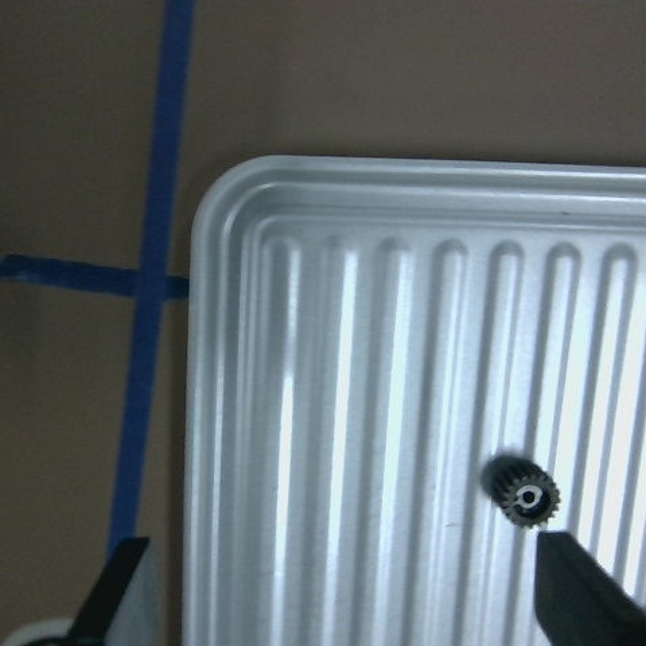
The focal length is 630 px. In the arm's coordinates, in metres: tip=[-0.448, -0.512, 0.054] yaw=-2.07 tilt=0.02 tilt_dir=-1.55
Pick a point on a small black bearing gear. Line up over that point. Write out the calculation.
Small black bearing gear: at (522, 491)
Where the gripper would land: (326, 470)
Gap right in the image ≈ 0.068 m
Gap up in the image ≈ -0.008 m
Image right, in the arm's axes = (cos(yaw), sin(yaw)) = (cos(-2.07), sin(-2.07)) = (-0.479, -0.878)
Image up, in the arm's axes = (-sin(yaw), cos(yaw)) = (0.878, -0.479)
Move = gap right × image right + gap up × image up = 0.068 × (-0.479, -0.878) + (-0.008) × (0.878, -0.479) = (-0.040, -0.056) m
Target = tip + move = (-0.448, -0.512) + (-0.040, -0.056) = (-0.488, -0.568) m
Distance to move = √((-0.040)² + (-0.056)²) = 0.069 m
Lined up already (within 0.02 m)? 0.069 ≥ 0.02, so no
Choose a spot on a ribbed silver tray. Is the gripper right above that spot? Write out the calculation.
Ribbed silver tray: at (214, 405)
Where the gripper would land: (326, 470)
Gap right in the image ≈ -0.038 m
Gap up in the image ≈ 0.025 m
Image right, in the arm's axes = (cos(yaw), sin(yaw)) = (cos(-2.07), sin(-2.07)) = (-0.479, -0.878)
Image up, in the arm's axes = (-sin(yaw), cos(yaw)) = (0.878, -0.479)
Move = gap right × image right + gap up × image up = -0.038 × (-0.479, -0.878) + 0.025 × (0.878, -0.479) = (0.040, 0.021) m
Target = tip + move = (-0.448, -0.512) + (0.040, 0.021) = (-0.408, -0.491) m
Distance to move = √(0.040² + 0.021²) = 0.045 m
Lined up (within 0.02 m)? 0.045 ≥ 0.02, so no
